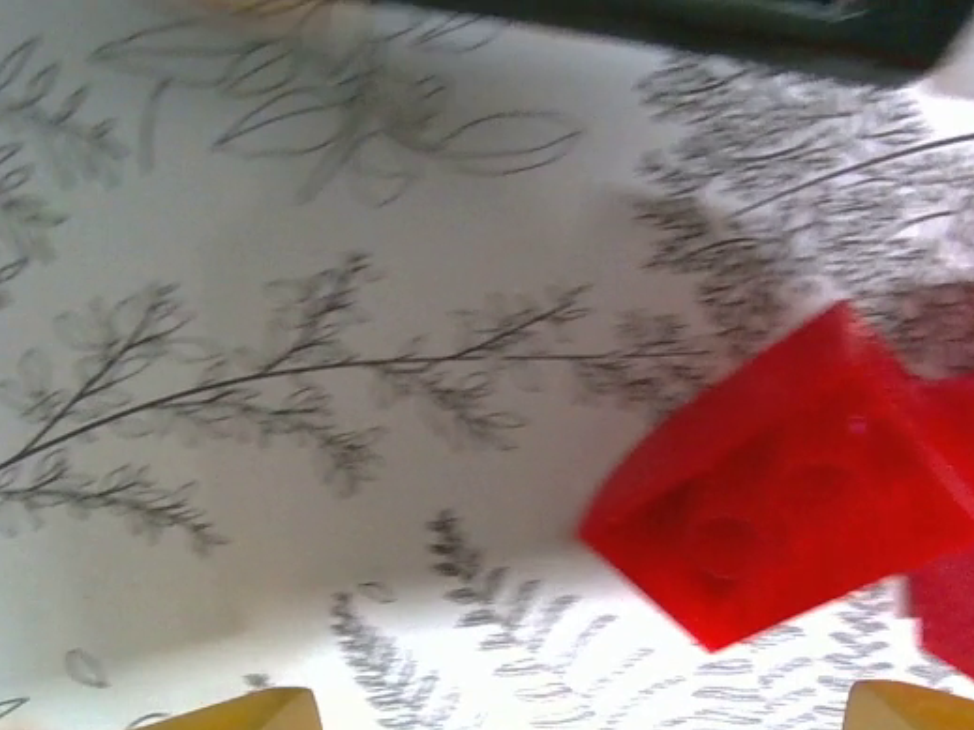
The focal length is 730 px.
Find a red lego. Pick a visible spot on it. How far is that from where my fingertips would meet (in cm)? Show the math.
Where the fingertips would meet: at (583, 717), depth ≈ 9.4 cm
Red lego: at (794, 486), depth ≈ 10.3 cm
Forward = object depth - fingertip depth = 10.3 - 9.4 = 0.9 cm
Right of the fingertips ≈ 3.0 cm
Down from the fingertips ≈ -2.9 cm
Straight-line distance = sqrt(forward^2 + right^2 + down^2) = sqrt(0.9^2 + 3.0^2 + (-2.9)^2) = 4.3 cm
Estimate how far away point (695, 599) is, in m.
0.115
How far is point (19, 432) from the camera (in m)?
0.099
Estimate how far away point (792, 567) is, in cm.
10.7
